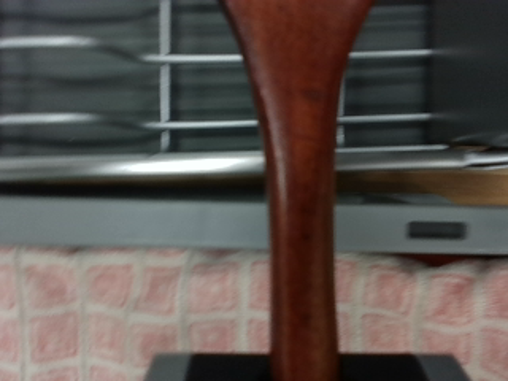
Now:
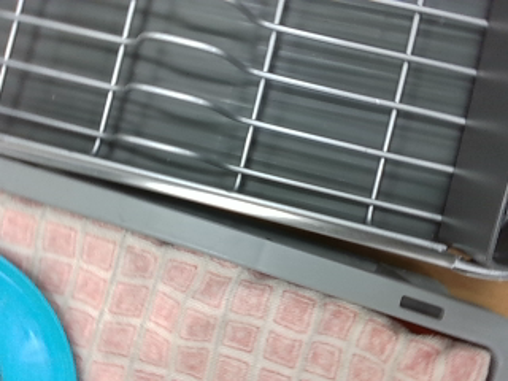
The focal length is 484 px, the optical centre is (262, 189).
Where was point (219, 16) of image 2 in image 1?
out of view
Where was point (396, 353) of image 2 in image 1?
[417, 298]
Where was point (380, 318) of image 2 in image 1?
[385, 260]
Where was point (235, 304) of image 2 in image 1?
[194, 300]
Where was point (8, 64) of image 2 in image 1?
out of view
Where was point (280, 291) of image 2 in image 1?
[248, 265]
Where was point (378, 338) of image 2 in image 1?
[390, 287]
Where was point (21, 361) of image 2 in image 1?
out of view
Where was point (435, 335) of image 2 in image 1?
[461, 261]
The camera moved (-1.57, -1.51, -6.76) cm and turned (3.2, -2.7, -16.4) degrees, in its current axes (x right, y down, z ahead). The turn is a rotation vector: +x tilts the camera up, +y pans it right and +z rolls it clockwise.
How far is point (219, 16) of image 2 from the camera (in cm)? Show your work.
Same point in image 1: out of view, so can't triangulate
Depth ≈ 32.5 cm
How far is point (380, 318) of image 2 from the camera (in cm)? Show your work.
Same point in image 1: (385, 260)
Lens distortion: small
Corrected for the turn = (385, 260) rotated by (-3.2, 2.7, 16.4) degrees = (381, 325)
Disparity in y = 325 − 318 = 7 px, too small to triangulate
Depth ≈ 24.4 cm
